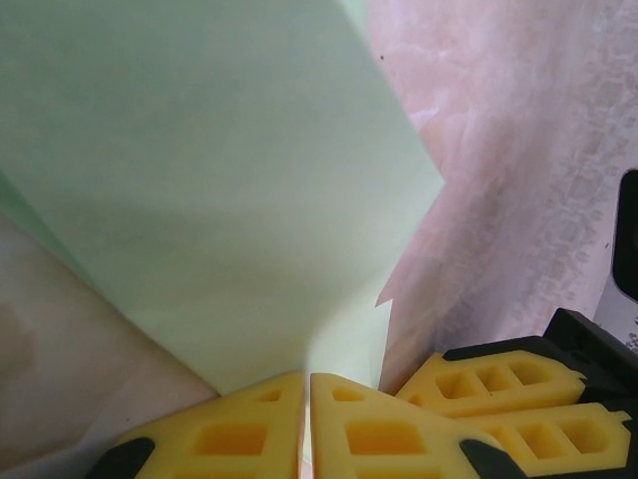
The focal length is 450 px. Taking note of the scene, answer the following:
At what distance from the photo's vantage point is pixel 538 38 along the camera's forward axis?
13.8 cm

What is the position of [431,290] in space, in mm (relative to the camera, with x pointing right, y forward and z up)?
(34, 136, -15)

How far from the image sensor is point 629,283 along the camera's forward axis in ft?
0.441

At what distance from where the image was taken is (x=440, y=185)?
0.388 feet

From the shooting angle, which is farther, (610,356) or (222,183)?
(610,356)

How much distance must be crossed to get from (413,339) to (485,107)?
0.071 metres

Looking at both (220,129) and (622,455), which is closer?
(220,129)

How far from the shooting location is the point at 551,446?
0.332 ft

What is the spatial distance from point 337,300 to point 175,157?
0.053 meters

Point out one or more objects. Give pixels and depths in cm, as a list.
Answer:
- paper [197, 160]: 6.1 cm

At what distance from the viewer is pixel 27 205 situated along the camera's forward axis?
0.047 metres

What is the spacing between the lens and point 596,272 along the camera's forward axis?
1.387 ft

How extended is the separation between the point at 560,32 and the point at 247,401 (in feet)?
0.509

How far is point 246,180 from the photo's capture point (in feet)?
0.224

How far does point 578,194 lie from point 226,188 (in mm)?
248

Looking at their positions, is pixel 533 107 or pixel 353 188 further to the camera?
pixel 533 107

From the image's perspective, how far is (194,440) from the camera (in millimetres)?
66

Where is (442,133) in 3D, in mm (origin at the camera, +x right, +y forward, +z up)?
(31, 111, 26)
